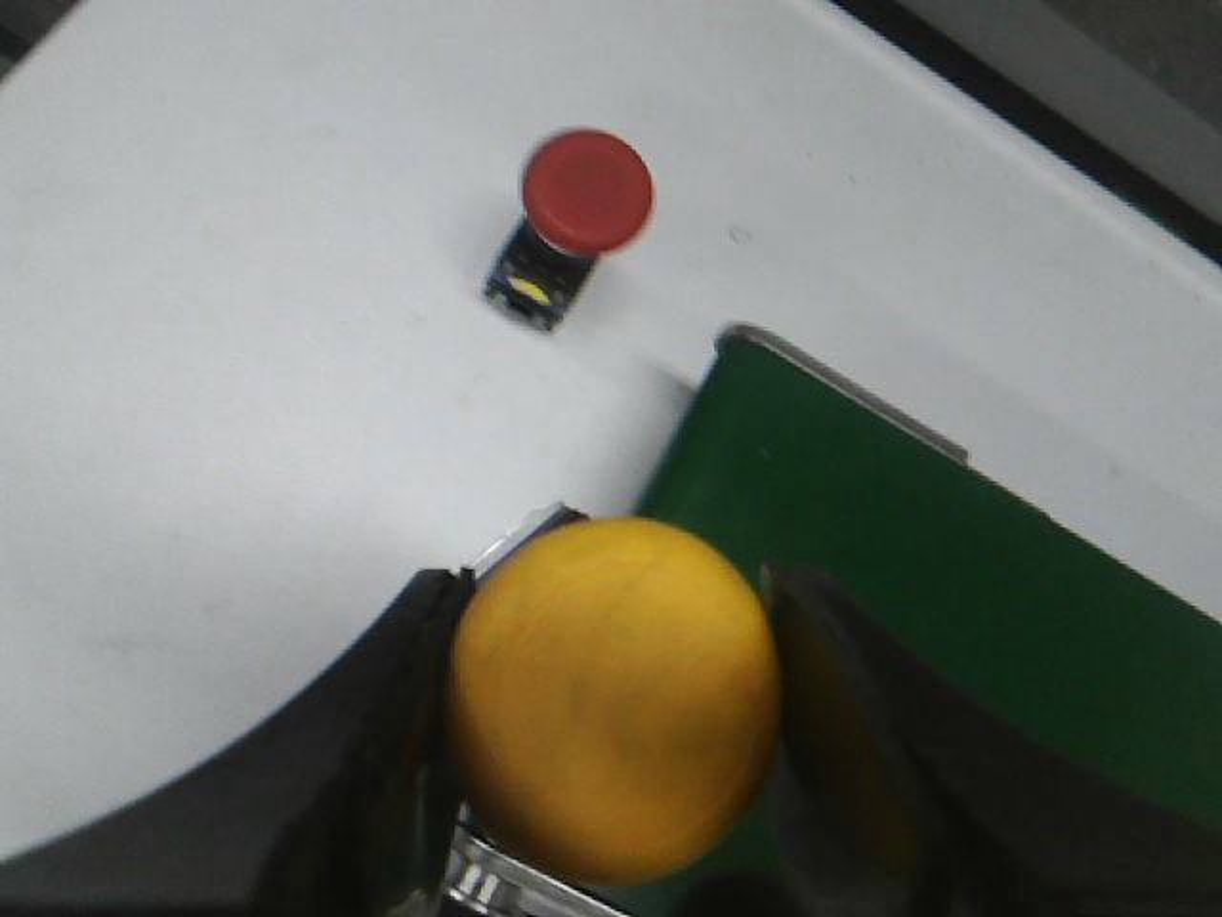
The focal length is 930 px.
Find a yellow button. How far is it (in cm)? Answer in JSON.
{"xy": [617, 721], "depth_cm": 9.8}
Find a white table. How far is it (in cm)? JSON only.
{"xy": [249, 381], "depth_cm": 29.8}
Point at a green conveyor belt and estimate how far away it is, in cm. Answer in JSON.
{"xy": [917, 575], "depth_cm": 26.6}
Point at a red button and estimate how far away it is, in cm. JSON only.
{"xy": [573, 214], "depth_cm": 25.7}
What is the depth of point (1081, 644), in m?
0.275
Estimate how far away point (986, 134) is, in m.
0.396
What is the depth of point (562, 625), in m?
0.101
